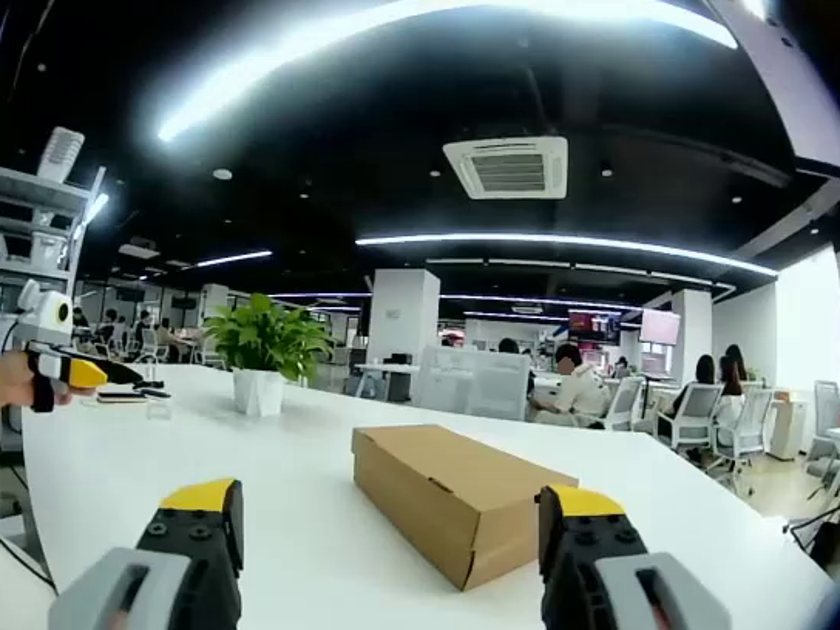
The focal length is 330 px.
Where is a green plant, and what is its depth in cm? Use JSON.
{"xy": [260, 335], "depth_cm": 79.7}
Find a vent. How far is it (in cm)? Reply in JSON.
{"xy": [494, 167], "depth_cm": 222.8}
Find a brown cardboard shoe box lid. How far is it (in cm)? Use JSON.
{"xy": [453, 491], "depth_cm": 27.0}
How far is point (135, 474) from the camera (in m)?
0.35
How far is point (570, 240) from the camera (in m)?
3.42
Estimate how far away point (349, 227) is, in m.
4.14
